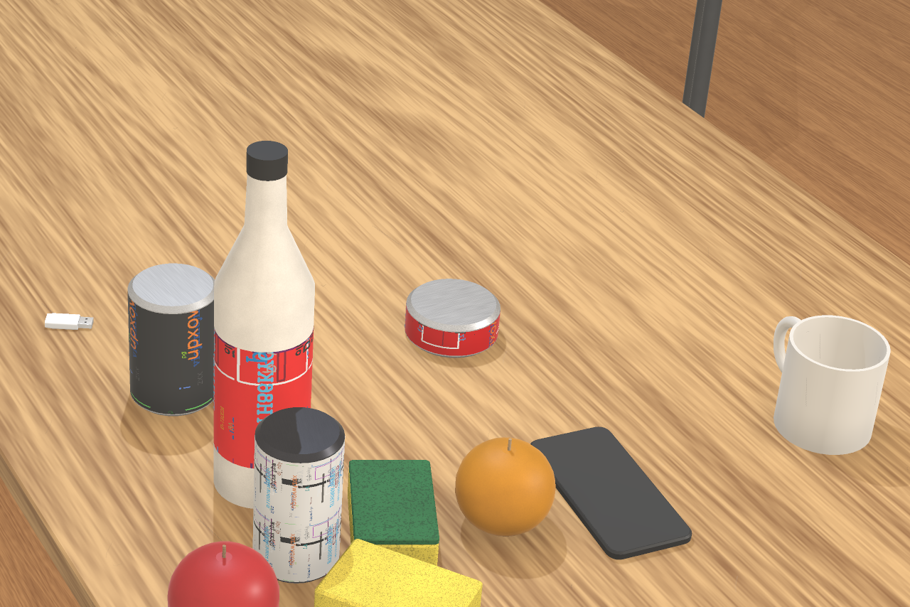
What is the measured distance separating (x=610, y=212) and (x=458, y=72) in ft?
1.11

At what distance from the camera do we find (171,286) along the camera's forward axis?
5.283ft

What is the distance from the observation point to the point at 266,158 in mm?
1409

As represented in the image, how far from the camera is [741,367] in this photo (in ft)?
5.79

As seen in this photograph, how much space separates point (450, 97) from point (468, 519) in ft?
2.51

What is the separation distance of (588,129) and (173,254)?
0.52m

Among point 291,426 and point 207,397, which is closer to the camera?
point 291,426

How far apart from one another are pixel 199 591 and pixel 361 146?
2.603ft

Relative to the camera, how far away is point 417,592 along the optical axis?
1.42 m

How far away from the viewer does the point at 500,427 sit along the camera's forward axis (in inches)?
65.46

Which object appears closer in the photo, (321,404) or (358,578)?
(358,578)

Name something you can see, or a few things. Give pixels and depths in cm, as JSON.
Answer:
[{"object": "can", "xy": [298, 492], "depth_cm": 142.6}, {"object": "phone", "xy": [612, 494], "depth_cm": 158.3}]

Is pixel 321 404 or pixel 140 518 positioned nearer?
pixel 140 518

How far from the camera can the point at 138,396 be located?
5.388ft

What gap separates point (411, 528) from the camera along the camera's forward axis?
1.49 m

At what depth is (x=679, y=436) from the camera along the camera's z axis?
166.9 centimetres

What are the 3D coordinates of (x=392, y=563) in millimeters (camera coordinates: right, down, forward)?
(-46, 192, 1443)

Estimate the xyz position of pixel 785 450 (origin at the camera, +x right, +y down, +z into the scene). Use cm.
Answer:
(28.0, 12.5, 166.2)
